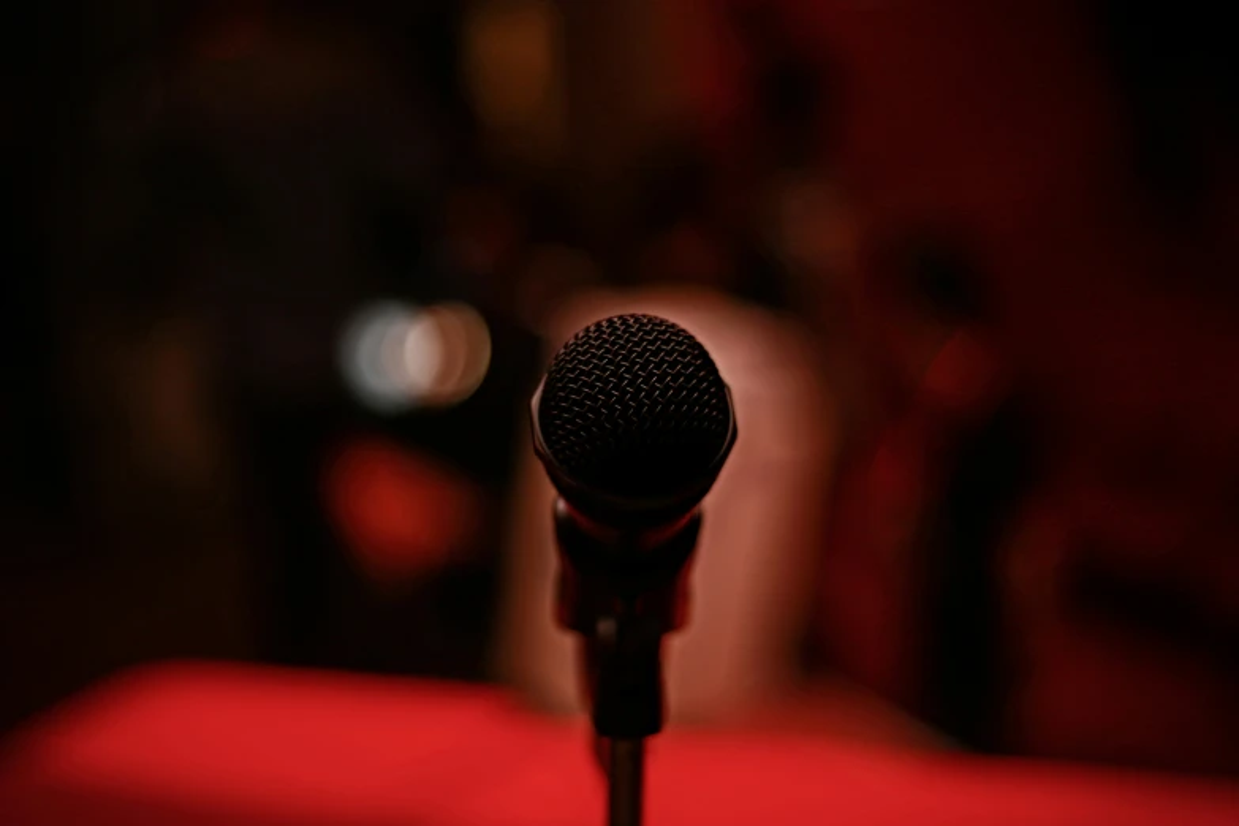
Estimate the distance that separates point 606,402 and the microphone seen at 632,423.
About 0.8 centimetres.
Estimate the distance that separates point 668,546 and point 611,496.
About 2.8 centimetres.
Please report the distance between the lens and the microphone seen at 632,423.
About 37.8 centimetres.
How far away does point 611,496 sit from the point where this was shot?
About 37.7 centimetres.
